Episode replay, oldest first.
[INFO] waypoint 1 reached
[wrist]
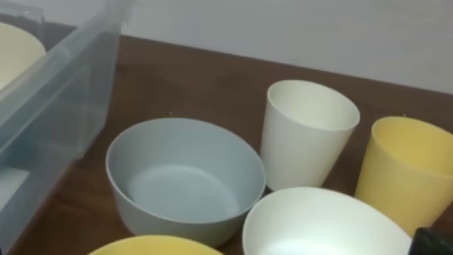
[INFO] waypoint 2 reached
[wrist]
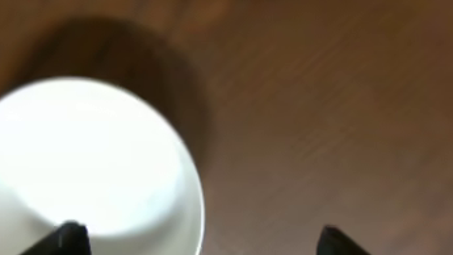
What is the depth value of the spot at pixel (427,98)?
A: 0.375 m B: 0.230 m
B: 0.230 m

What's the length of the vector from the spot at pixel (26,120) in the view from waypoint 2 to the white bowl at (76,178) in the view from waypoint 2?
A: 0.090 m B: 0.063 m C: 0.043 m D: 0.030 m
C: 0.043 m

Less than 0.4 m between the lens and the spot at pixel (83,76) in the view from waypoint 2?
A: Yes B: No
A: Yes

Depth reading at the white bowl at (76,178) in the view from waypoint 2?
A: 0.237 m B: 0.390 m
A: 0.237 m

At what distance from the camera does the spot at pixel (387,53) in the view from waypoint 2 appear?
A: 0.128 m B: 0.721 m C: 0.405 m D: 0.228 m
D: 0.228 m

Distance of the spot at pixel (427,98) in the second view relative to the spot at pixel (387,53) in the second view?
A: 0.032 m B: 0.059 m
A: 0.032 m

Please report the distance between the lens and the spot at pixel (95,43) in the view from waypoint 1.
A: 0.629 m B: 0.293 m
B: 0.293 m

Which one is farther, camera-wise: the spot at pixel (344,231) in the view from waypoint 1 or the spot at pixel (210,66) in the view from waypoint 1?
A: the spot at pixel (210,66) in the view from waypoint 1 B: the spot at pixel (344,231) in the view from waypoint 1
A: the spot at pixel (210,66) in the view from waypoint 1

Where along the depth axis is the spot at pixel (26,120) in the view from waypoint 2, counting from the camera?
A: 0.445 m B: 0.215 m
B: 0.215 m

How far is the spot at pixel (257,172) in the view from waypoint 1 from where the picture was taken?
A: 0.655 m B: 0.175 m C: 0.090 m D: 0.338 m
D: 0.338 m

